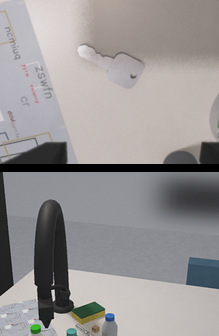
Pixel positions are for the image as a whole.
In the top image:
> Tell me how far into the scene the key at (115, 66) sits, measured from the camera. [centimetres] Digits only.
18.1
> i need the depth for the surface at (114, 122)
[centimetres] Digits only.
19.9
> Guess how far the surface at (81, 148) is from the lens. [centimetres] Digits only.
20.5
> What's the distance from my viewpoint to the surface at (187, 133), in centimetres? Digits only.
20.2
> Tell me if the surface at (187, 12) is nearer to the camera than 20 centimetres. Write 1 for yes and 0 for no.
1
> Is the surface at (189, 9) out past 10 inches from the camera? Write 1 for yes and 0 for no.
0
